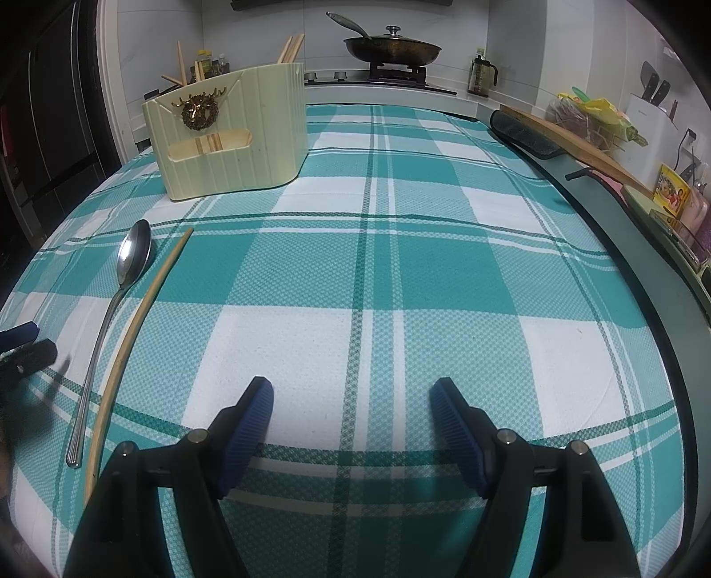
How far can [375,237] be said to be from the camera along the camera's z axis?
188mm

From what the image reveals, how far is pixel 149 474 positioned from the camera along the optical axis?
5.4cm

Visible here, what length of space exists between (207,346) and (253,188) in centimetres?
17.6

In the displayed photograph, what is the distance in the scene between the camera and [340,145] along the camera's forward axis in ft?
1.057

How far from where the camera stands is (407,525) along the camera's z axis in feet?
0.263

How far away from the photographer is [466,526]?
77 millimetres

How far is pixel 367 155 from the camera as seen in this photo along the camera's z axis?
0.296 m

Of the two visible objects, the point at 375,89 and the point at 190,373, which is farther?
the point at 375,89

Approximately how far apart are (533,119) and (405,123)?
24.2 cm

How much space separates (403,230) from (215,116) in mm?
193

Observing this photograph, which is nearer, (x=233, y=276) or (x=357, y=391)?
(x=357, y=391)

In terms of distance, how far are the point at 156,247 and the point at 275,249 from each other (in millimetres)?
117

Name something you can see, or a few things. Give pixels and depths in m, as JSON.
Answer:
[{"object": "checked tablecloth", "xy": [399, 266], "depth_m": 0.169}]

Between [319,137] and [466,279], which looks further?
[319,137]

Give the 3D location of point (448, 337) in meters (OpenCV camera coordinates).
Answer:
(0.051, 0.015, 0.136)

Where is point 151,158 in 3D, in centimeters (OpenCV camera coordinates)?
(-41.7, -31.3, 39.3)

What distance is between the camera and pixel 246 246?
18.3 cm

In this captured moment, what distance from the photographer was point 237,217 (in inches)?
8.24
